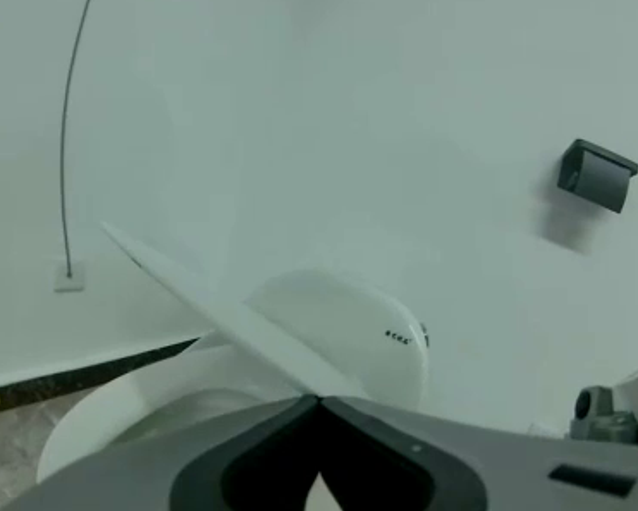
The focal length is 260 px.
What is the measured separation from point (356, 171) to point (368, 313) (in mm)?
521

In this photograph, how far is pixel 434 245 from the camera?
705 mm

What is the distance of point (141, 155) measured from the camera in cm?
67.0

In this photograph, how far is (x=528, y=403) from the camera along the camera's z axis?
54.6cm

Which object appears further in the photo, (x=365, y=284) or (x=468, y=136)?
(x=468, y=136)

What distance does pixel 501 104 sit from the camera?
0.606m

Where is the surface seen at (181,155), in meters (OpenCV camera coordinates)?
(-0.451, -0.334, 0.777)

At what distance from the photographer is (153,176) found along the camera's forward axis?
2.367ft

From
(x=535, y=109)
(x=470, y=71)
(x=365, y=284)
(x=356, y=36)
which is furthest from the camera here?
(x=356, y=36)

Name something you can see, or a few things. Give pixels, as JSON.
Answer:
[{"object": "lid", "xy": [200, 301]}, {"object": "seat", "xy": [116, 413]}]

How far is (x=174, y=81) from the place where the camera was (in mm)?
667

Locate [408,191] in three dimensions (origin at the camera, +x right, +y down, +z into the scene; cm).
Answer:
(26.5, -19.2, 74.5)

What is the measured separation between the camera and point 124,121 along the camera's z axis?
59.2cm

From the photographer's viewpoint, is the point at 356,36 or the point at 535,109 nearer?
the point at 535,109

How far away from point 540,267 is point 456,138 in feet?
1.402

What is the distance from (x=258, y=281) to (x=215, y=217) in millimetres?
303

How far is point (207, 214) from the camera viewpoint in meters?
0.937

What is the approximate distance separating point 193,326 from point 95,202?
62.8cm
